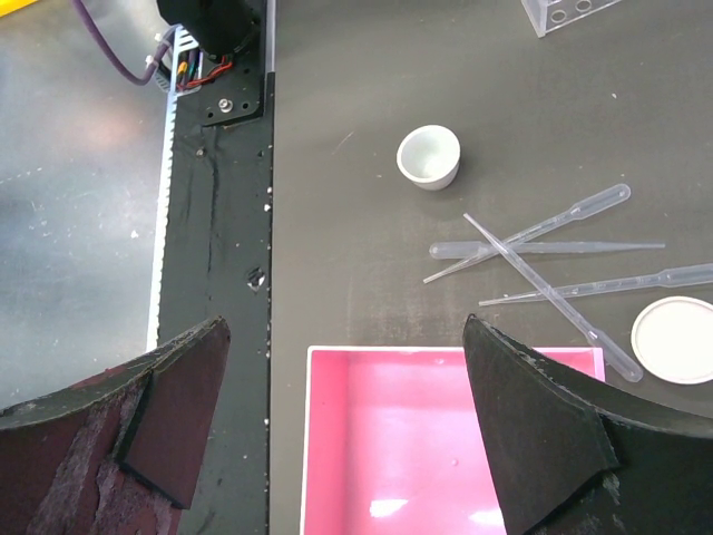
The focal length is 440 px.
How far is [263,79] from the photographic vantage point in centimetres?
43.1

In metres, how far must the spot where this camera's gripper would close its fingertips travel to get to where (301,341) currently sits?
0.219

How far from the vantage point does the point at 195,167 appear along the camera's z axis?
43.4 cm

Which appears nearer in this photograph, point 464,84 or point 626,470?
point 626,470

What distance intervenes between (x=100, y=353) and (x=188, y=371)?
14.63 inches

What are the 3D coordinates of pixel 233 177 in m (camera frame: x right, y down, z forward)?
(-0.118, -0.090, 0.418)

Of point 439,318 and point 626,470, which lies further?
point 439,318

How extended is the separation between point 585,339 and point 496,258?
8.2 cm

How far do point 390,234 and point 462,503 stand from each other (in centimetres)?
20.1

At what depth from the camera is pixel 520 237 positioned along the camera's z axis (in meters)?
0.320

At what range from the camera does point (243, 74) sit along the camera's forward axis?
0.434 m

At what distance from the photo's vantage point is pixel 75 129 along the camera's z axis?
0.508 metres

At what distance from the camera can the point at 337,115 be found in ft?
1.308

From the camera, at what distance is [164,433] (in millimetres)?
99

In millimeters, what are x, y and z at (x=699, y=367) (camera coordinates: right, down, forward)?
(204, 57, 256)

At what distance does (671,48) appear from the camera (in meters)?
0.315

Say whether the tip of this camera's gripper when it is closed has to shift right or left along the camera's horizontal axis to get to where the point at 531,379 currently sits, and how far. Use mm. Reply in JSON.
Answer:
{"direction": "right", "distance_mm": 42}

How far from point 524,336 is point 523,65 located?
21.7 cm

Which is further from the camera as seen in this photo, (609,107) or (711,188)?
(609,107)

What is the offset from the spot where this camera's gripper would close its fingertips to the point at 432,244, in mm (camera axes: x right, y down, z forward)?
(61, -40, 177)

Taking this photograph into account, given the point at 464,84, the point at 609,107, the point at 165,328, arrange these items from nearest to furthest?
the point at 609,107
the point at 464,84
the point at 165,328

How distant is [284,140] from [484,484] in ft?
1.081

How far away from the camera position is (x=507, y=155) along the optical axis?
0.338 meters

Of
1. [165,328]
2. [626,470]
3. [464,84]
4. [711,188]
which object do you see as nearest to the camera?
[626,470]

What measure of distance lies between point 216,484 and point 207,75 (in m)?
0.389

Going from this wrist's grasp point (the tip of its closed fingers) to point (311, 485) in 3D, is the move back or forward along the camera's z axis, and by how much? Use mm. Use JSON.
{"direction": "forward", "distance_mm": 115}

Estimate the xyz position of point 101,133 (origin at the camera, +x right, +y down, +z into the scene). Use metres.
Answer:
(-0.289, -0.157, 0.492)
